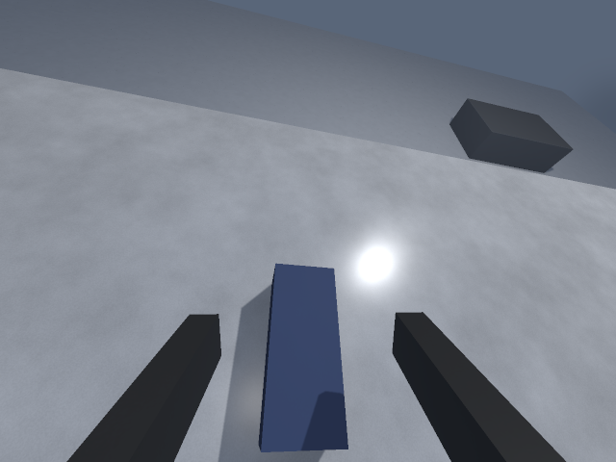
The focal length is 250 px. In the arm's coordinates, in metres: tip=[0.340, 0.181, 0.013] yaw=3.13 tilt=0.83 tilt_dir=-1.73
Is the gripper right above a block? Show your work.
Block: at (303, 364)
Where the gripper would land if lowered vertically: (297, 345)
Gap right in the image ≈ 0.003 m
Gap up in the image ≈ -0.009 m
Image right, in the arm's axes = (cos(yaw), sin(yaw)) = (cos(3.13), sin(3.13)) = (-1.000, 0.012)
Image up, in the arm's axes = (-sin(yaw), cos(yaw)) = (-0.012, -1.000)
Move = gap right · image right + gap up · image up = 0.003 · (-1.000, 0.012) + (-0.009) · (-0.012, -1.000) = (-0.003, 0.009) m
Goal = tip + move = (0.340, 0.181) + (-0.003, 0.009) = (0.337, 0.190) m
Length of the move = √((-0.003)² + 0.009²) = 0.009 m
Lined up (within 0.02 m)? 0.009 < 0.02, so yes
